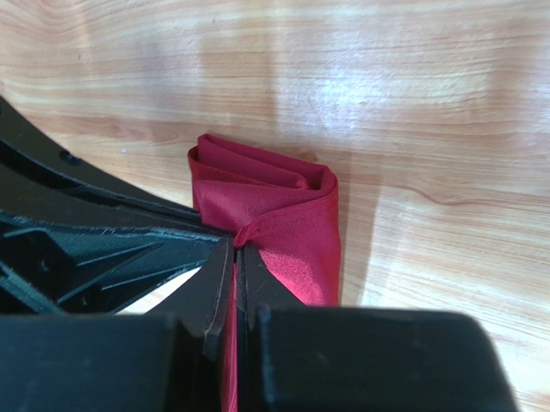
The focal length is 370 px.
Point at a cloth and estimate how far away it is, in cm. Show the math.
Location: (265, 193)
Opposite edges: (193, 202), (340, 241)
Apparent size = √((340 − 193)² + (241 − 202)²) = 152 px
Actual size ≈ 6.7 cm
Depth = focal length × actual size ÷ apparent size = 370 × 6.7 ÷ 152 = 16.3 cm
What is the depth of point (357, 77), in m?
0.150
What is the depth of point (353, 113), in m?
0.157
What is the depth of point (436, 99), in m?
0.138
